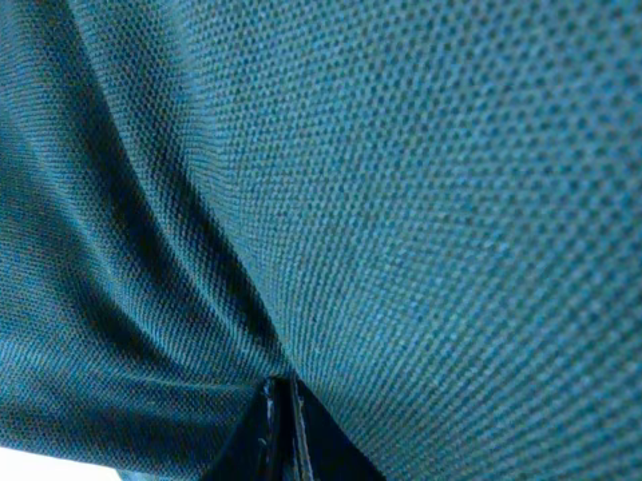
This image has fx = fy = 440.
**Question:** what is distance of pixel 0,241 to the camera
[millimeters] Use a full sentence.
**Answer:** Pixel 0,241 is at a depth of 136mm.

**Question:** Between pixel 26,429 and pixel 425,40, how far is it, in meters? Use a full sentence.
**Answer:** As the crow flies, pixel 425,40 to pixel 26,429 is 0.164m.

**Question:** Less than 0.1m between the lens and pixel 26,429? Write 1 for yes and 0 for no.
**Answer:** 0

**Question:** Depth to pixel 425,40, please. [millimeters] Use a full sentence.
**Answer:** Pixel 425,40 appears at a camera distance of 76mm.

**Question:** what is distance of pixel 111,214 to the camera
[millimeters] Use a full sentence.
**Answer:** Along the camera's viewing axis, pixel 111,214 is 120mm out.

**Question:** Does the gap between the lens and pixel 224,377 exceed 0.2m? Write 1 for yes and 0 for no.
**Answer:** 0

